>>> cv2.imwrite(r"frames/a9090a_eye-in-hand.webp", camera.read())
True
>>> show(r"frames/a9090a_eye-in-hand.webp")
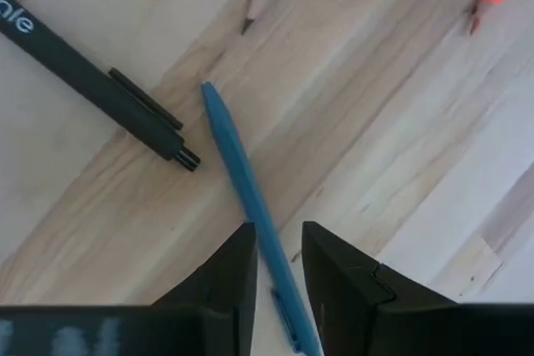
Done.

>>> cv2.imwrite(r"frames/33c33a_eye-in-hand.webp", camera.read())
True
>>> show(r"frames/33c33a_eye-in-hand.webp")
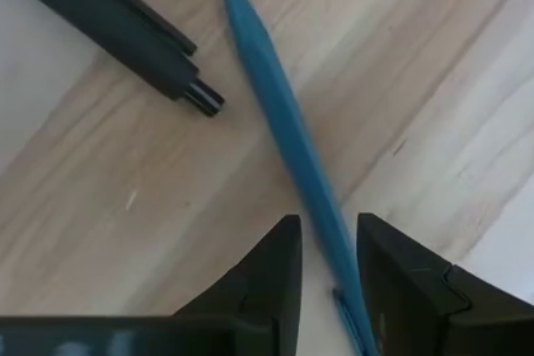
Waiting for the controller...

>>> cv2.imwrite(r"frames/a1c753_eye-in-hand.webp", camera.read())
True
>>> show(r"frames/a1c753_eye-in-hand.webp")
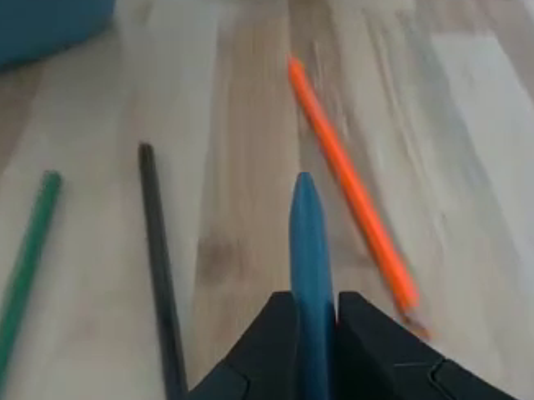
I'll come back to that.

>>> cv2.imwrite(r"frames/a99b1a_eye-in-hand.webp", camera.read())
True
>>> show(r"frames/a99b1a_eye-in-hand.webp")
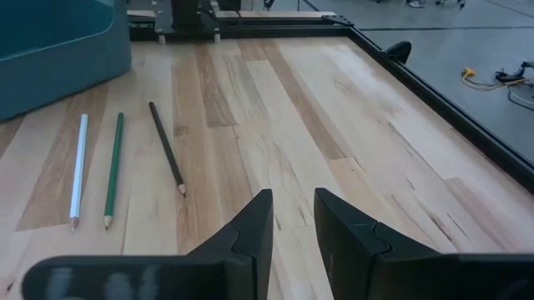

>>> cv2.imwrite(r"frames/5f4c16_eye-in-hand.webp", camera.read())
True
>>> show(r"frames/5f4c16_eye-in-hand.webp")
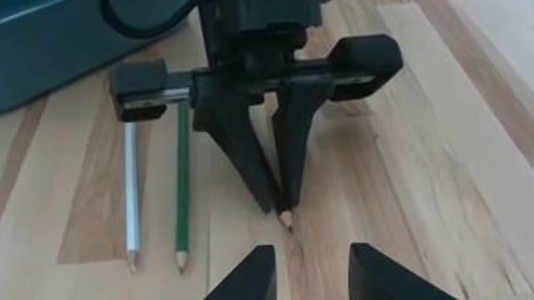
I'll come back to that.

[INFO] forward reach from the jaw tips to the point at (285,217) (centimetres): 18
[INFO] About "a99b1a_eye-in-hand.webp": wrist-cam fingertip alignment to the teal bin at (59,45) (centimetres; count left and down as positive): 27, -6
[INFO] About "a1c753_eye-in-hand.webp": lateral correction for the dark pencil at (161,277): left
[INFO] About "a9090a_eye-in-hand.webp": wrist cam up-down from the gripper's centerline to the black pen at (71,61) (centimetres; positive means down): -5
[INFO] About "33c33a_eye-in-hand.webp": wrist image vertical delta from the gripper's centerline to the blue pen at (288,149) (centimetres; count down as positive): -2
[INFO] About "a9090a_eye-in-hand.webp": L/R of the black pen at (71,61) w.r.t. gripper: left
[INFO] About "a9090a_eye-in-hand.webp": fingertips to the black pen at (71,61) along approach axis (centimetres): 1
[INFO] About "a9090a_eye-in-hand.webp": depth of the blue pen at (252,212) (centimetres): 14
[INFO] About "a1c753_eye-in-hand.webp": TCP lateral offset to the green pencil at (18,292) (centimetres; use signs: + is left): 10
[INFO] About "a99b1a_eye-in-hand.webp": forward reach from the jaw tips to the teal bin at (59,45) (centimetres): 26
